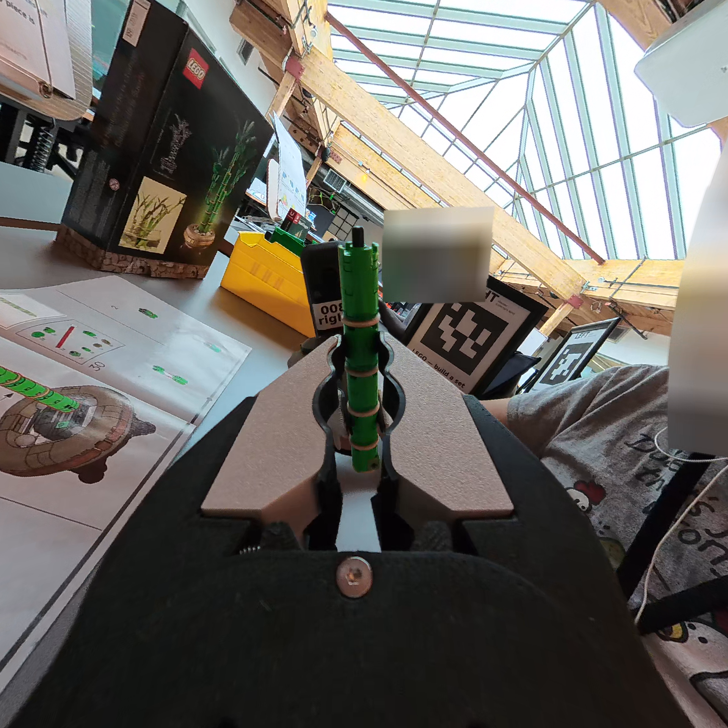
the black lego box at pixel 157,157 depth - 13.1 in
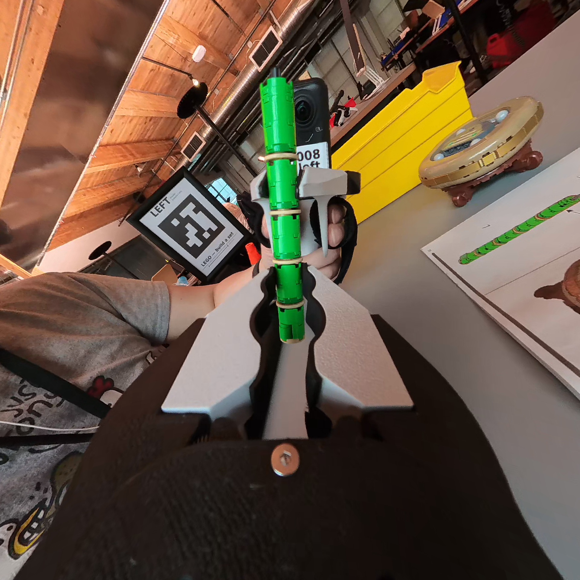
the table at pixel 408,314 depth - 8.3 in
